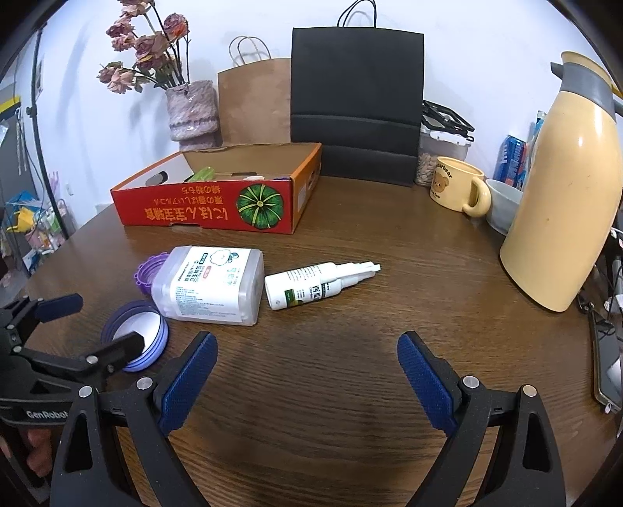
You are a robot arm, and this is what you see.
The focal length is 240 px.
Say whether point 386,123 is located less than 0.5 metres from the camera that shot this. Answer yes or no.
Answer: yes
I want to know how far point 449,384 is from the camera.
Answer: 0.065 metres, roughly.
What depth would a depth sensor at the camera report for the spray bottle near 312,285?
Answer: Looks like 0.183 metres.
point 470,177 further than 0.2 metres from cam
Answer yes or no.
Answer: yes
